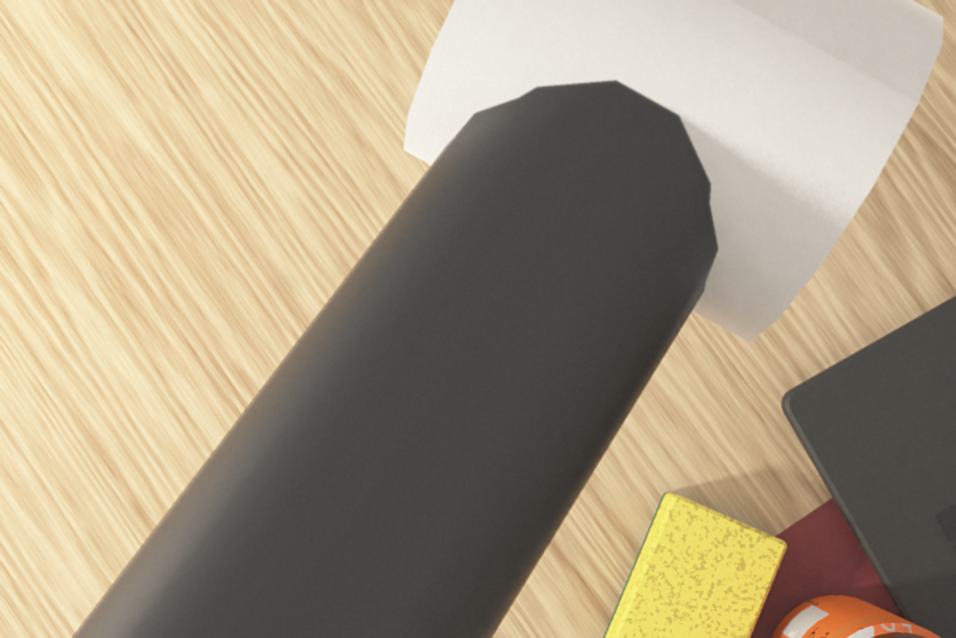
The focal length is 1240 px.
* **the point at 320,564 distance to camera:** 20.4 centimeters.
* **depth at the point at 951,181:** 71.2 centimeters.
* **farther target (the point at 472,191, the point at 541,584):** The point at 541,584.
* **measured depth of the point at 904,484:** 68.3 centimeters.
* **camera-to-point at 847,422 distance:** 68.6 centimeters.
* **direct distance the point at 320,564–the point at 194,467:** 51.3 centimeters.
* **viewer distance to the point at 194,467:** 69.7 centimeters.
